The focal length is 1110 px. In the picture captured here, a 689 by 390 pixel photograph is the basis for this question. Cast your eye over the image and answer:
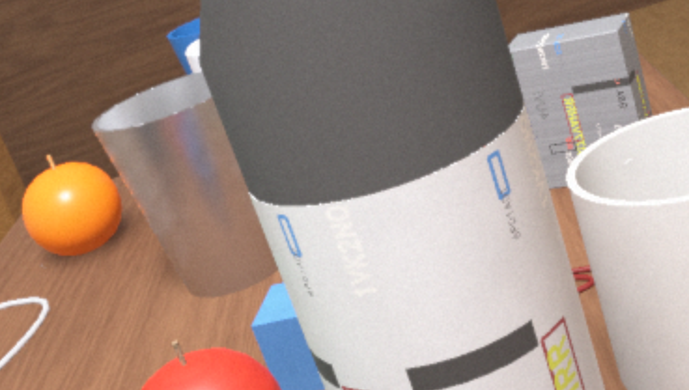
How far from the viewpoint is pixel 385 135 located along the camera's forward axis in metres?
0.254

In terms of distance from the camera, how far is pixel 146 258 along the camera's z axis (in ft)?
2.390

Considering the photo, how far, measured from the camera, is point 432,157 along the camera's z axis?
0.257m

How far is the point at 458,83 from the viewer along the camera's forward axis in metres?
0.257

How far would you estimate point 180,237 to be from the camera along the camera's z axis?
0.614 meters

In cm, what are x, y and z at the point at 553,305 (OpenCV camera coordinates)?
(5.4, 2.8, 28.4)

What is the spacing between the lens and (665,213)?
35.9 centimetres

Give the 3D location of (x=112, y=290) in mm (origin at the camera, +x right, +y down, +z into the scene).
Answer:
(-144, 59, 695)

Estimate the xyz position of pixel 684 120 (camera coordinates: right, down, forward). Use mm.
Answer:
(131, -29, 426)

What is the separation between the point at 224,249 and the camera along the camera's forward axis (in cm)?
61.5

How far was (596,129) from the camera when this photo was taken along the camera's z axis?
1.932 ft

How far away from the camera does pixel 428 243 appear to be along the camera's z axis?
0.263 m
